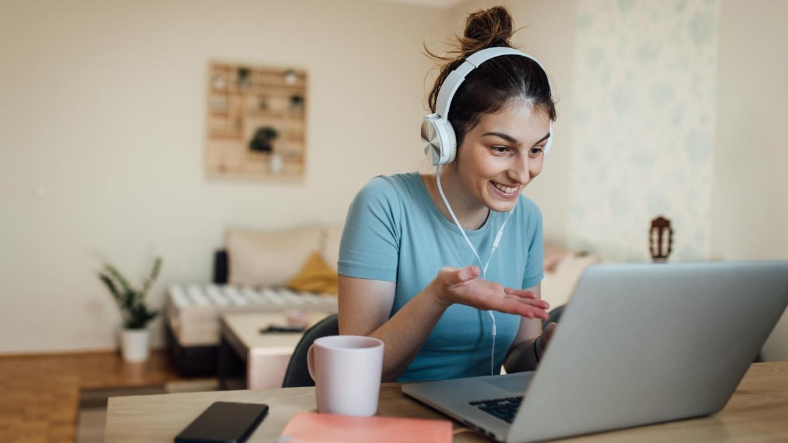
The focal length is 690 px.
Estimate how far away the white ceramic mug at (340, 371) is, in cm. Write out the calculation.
Endpoints: (346, 335), (346, 415)
True size ≈ 9.0 cm
Size in pixels = 415 - 335 = 80 px
Depth = focal length * true size / size in pixels = 690 * 9.0 / 80 = 77.6 cm
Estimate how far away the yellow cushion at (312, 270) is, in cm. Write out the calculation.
Endpoints: (287, 284), (337, 283)
True size ≈ 33.1 cm
Size in pixels = sqrt((337 - 287)^2 + (284 - 283)^2) = 50 px
Depth = focal length * true size / size in pixels = 690 * 33.1 / 50 = 456.8 cm
